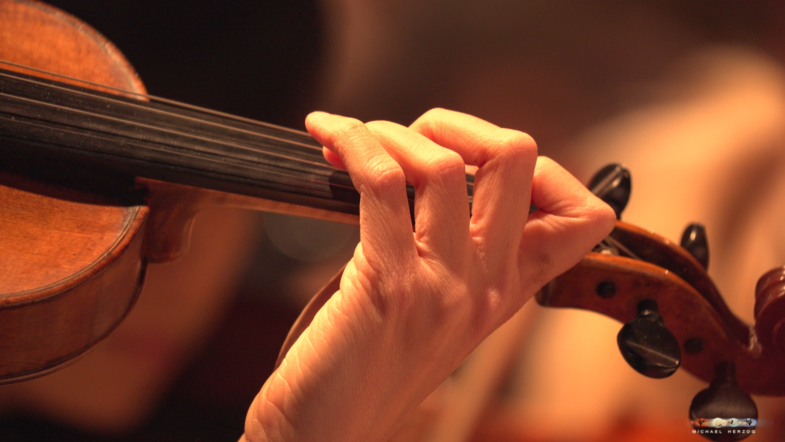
Question: How far away from the viewer does the black tuning peg at (649,343) sit in cm?
Answer: Roughly 17.4 cm

